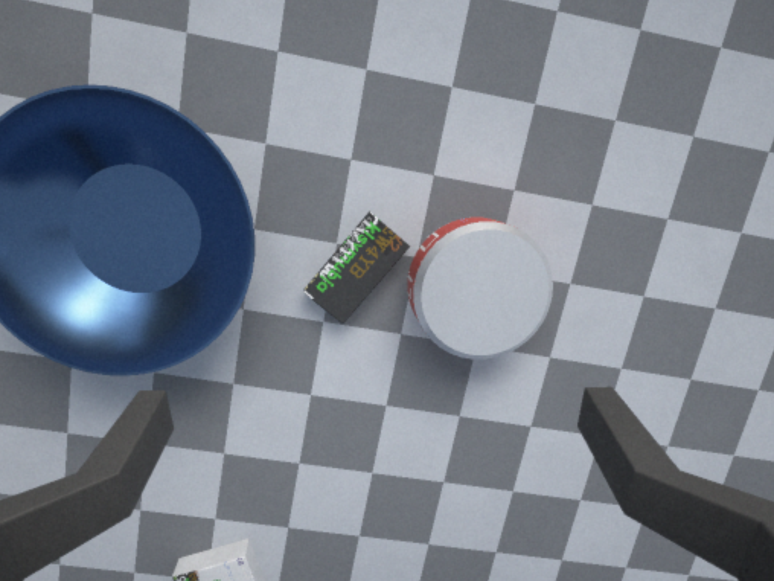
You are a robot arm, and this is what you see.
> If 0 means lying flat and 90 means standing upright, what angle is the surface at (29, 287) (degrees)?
47
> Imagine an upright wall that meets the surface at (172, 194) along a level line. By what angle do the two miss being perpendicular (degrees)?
0
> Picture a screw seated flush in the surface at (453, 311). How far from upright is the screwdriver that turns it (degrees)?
0
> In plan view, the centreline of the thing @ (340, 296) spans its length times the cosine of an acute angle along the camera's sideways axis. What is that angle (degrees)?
49
